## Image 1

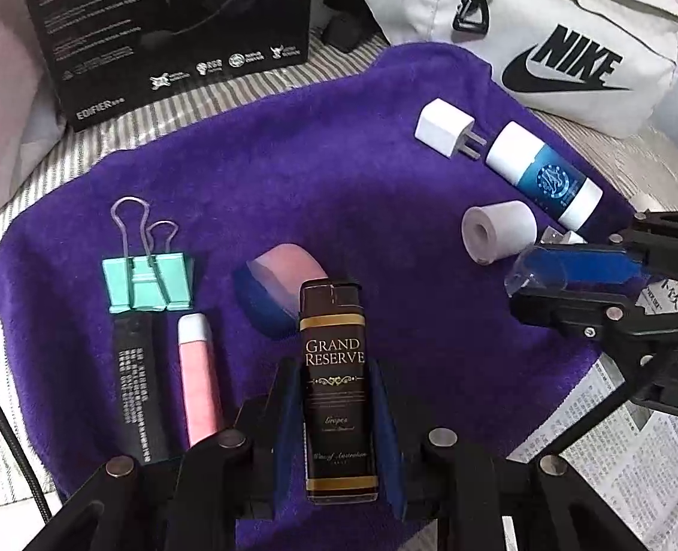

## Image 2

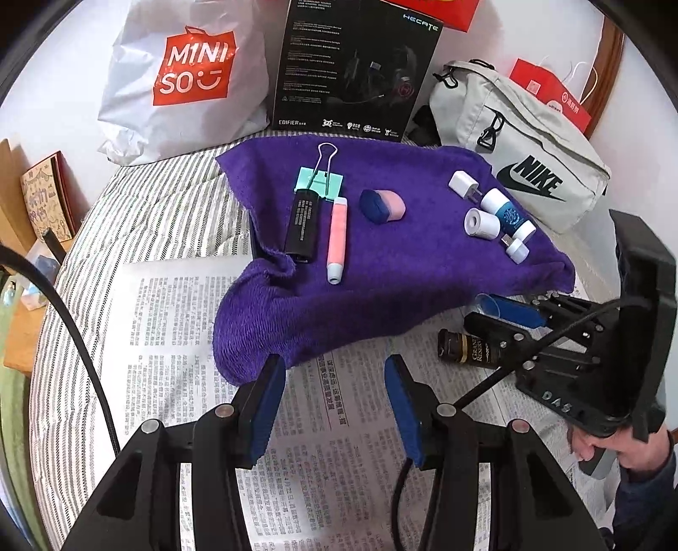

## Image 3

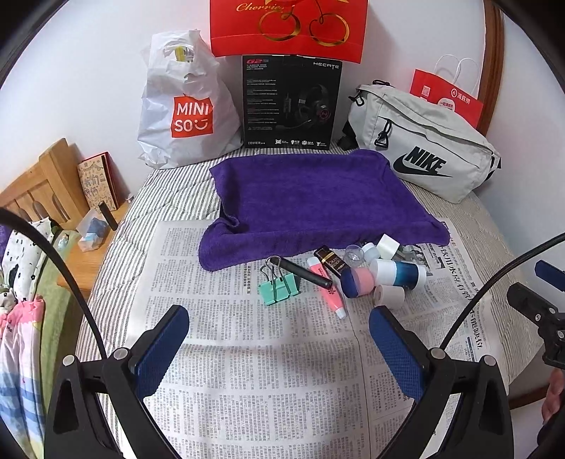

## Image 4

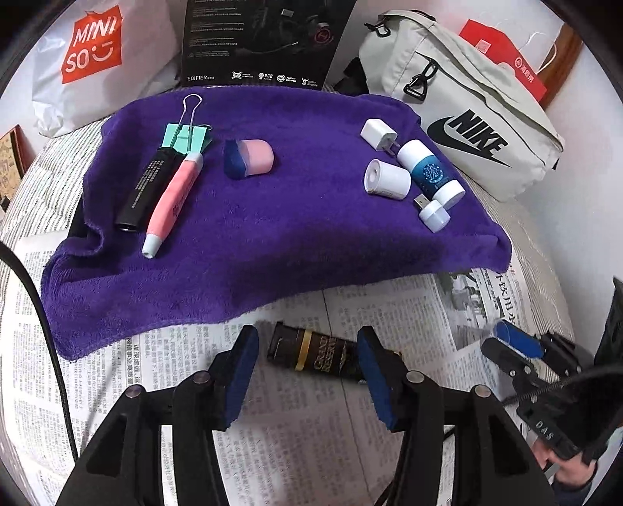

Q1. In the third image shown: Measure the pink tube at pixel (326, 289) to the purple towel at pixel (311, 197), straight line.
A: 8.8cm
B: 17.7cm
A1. B

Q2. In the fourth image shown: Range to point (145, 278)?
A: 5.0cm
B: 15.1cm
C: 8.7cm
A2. C

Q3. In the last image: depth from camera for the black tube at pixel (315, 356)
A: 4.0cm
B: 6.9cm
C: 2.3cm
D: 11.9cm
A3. D

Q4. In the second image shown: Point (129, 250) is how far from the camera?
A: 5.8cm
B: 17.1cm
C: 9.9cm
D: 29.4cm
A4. B

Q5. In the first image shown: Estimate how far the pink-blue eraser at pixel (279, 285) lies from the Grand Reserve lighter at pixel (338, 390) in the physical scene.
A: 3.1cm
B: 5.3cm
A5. B

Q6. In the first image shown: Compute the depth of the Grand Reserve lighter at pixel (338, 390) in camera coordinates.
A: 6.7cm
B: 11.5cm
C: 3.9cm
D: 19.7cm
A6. B

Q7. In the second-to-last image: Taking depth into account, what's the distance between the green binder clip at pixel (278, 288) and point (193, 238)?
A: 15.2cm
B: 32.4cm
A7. A

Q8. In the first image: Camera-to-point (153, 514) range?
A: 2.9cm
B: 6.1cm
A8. B

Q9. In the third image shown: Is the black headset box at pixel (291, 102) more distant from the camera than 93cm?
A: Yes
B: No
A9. B

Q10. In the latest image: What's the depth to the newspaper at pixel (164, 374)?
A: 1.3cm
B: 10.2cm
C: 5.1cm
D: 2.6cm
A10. B

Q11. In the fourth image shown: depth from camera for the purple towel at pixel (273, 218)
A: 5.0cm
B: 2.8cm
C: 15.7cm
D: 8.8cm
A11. C

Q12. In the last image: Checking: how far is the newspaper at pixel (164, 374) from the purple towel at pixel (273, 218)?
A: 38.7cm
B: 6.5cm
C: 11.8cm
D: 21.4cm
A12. C

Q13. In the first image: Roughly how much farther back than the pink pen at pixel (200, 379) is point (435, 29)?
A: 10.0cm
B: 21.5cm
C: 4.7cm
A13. A

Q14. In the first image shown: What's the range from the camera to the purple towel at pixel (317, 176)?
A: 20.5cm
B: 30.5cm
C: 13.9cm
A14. A

